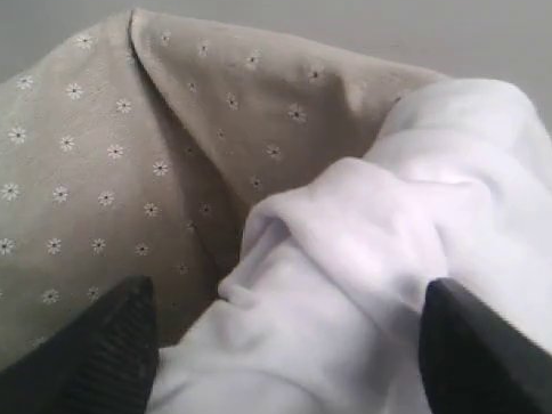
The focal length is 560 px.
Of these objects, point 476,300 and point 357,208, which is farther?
point 357,208

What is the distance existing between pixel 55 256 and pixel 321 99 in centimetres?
23.4

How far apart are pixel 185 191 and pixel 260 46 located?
0.571 feet

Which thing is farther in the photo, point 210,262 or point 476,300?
point 210,262

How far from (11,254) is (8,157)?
0.07 meters

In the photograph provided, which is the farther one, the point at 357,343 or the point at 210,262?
the point at 210,262

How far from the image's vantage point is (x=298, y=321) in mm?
128

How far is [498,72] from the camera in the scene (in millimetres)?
466

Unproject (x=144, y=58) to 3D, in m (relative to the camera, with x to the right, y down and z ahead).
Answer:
(-0.083, -0.094, 0.351)

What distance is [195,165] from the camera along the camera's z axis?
0.40 meters

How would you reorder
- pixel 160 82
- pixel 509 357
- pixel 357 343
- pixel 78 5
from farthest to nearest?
1. pixel 78 5
2. pixel 160 82
3. pixel 357 343
4. pixel 509 357

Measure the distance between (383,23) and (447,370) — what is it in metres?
0.44

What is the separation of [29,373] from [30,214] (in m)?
0.31

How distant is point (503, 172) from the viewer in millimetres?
159

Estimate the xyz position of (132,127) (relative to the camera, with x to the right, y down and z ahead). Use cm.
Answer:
(-9.8, -5.5, 38.3)

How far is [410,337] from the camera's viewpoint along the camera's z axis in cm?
13.3

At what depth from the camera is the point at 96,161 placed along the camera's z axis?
37.9 cm

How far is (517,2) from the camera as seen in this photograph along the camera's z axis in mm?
415

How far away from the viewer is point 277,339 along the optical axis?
0.12m

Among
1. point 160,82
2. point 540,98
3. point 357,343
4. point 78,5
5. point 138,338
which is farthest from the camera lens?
point 78,5

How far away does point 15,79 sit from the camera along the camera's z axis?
1.146 feet

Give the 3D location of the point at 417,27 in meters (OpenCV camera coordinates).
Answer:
(0.124, -0.156, 0.479)

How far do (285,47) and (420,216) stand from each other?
0.473 ft
